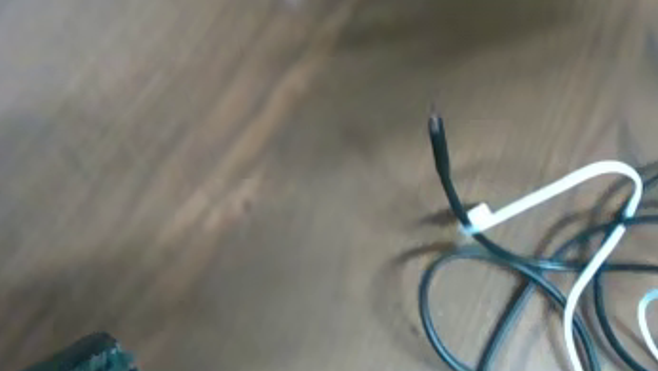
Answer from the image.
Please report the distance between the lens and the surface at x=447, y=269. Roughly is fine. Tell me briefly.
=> It's roughly 330mm from the lens.
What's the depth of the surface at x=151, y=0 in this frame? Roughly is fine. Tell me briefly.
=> It's roughly 401mm from the lens.
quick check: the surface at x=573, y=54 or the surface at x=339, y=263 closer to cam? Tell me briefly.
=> It looks like the surface at x=339, y=263 is nearer.
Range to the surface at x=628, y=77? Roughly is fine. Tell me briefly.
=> 376mm.
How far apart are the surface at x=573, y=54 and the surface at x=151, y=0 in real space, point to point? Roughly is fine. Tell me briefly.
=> 271mm
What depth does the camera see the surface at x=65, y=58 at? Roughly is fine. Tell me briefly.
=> Close to 385mm.
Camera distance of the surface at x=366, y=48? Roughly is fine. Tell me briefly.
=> Its depth is about 385mm.
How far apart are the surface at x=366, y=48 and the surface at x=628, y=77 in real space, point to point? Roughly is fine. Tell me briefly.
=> That's roughly 172mm.
